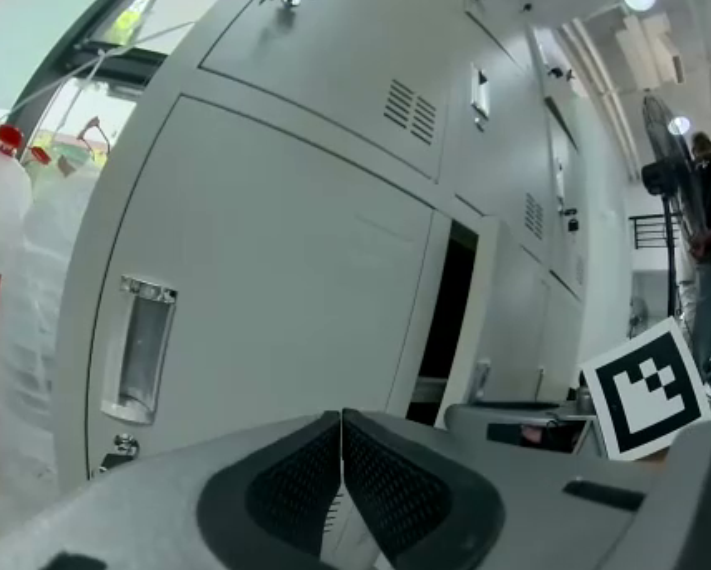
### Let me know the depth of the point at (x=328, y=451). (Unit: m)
0.091 m

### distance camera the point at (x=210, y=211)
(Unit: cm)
15.8 cm

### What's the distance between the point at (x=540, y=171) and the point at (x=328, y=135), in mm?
441 mm

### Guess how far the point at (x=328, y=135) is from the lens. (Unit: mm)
200 mm

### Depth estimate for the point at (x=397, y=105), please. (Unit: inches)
9.4 in

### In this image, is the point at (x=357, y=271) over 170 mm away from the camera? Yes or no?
yes

